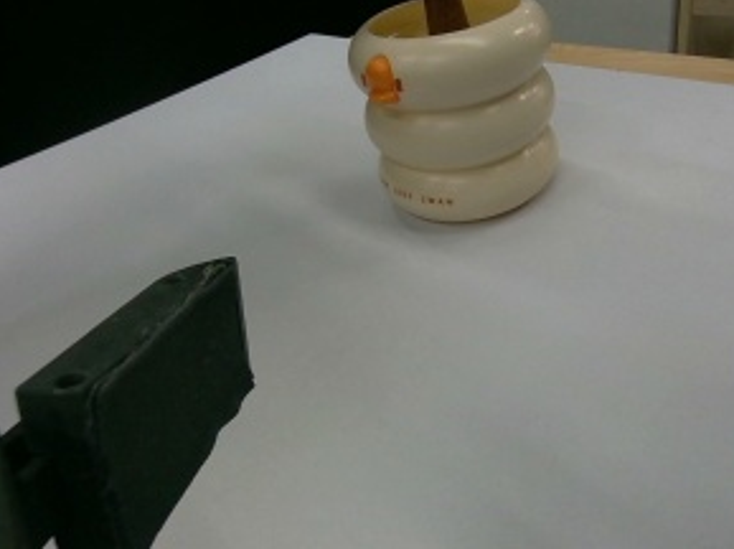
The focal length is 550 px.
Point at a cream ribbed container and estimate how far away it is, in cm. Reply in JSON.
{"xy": [458, 85], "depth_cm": 24.8}
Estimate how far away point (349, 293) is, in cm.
26.9
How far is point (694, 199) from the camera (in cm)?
28.2
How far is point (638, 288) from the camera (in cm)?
23.9
